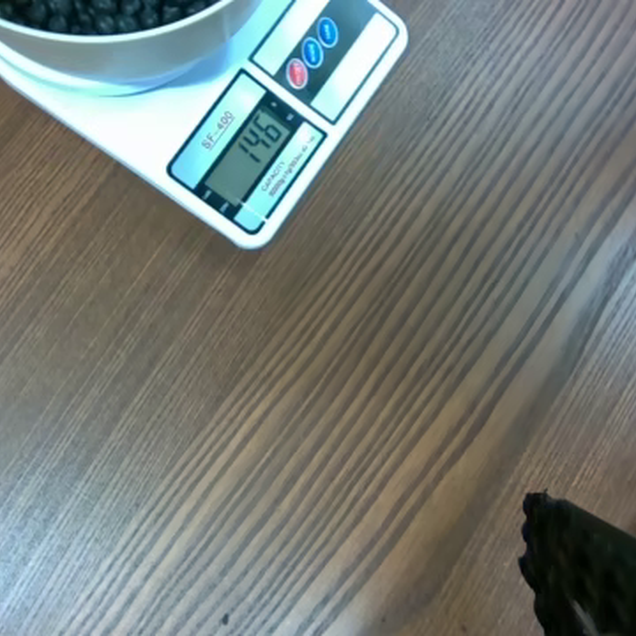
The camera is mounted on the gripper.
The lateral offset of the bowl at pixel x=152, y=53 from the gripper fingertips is 43 mm left.
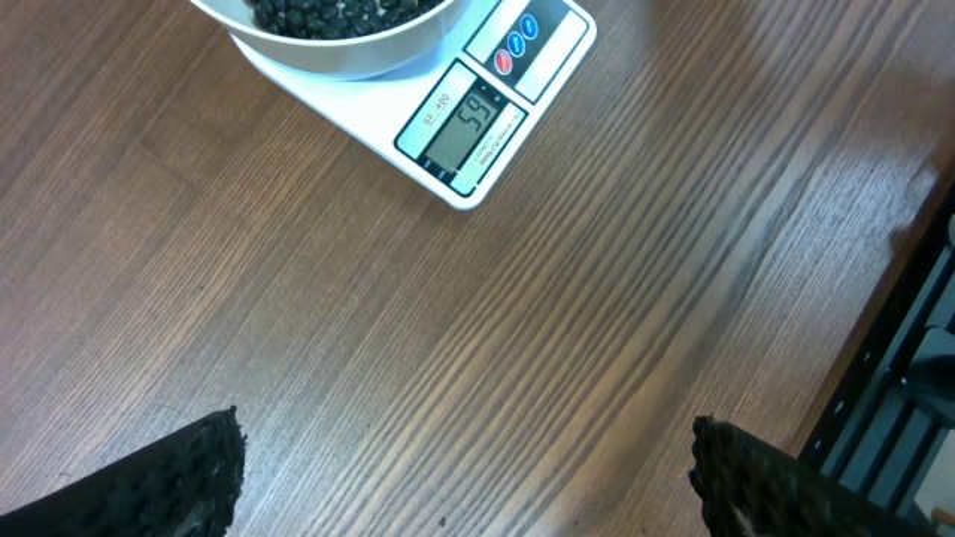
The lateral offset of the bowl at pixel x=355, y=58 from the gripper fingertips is 56 mm left.
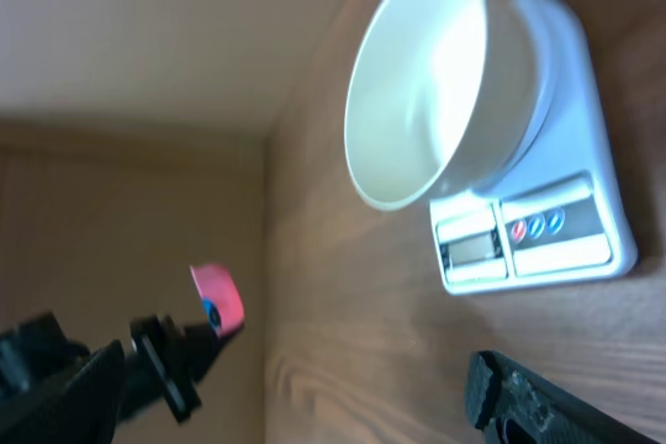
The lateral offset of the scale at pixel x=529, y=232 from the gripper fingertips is 154 mm right.
